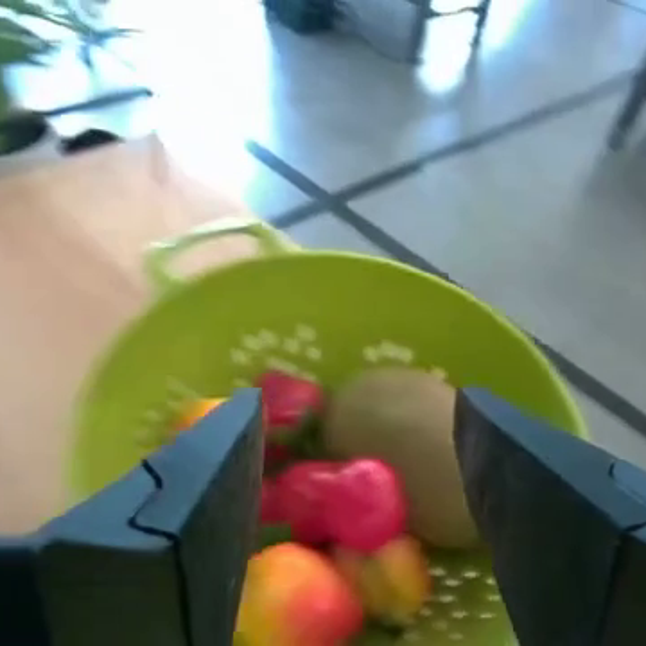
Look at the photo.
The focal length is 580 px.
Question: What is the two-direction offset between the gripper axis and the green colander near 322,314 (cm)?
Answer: You'd move 0.8 cm to the left and 2.4 cm down.

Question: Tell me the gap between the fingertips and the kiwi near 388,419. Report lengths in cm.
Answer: About 7.6 cm from the kiwi near 388,419.

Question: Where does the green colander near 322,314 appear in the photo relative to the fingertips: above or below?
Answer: In the photo, the green colander near 322,314 is above the fingertips.

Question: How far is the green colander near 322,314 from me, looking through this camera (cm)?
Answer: 23.3 cm or so.

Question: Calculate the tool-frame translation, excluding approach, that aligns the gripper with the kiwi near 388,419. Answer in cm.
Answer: The sideways and vertical offset from the gripper's axis to the kiwi near 388,419 is 1.3 cm to the right and 3.8 cm down.

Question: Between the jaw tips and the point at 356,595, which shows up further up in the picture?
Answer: The jaw tips are further up in the picture.

